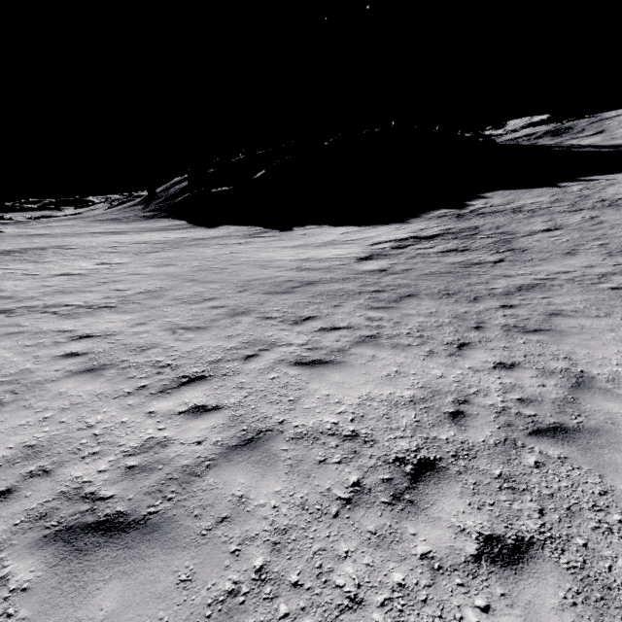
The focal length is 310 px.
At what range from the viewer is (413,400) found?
5180mm

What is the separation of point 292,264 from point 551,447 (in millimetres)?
14248

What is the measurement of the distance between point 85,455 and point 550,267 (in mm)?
17081

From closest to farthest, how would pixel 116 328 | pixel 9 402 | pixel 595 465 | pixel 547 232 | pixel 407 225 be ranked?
pixel 595 465
pixel 9 402
pixel 116 328
pixel 547 232
pixel 407 225

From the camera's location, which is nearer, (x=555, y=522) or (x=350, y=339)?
(x=555, y=522)

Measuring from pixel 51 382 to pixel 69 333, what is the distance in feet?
9.49

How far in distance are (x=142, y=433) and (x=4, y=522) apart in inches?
58.6

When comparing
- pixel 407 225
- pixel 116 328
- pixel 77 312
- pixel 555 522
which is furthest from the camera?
pixel 407 225

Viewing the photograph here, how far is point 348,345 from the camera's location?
7402 millimetres

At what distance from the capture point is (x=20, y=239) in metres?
33.6

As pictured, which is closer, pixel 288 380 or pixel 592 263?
pixel 288 380

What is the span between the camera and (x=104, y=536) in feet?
9.95

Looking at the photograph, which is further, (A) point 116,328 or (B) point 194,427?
(A) point 116,328

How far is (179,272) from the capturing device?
52.0 feet

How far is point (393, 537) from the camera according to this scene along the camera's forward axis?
3062 mm

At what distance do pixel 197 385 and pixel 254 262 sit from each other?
512 inches

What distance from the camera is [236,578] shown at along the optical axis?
271cm

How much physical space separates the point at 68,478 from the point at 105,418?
116 centimetres

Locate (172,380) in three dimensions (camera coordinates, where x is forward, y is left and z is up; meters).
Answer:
(5.81, 2.59, -1.30)

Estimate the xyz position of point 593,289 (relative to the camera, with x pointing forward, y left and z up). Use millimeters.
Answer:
(10836, -9837, 762)

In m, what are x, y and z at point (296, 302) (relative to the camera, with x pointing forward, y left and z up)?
(10.63, 0.48, 0.28)

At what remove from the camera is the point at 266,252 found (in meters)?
21.9

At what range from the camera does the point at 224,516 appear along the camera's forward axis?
3.24 m
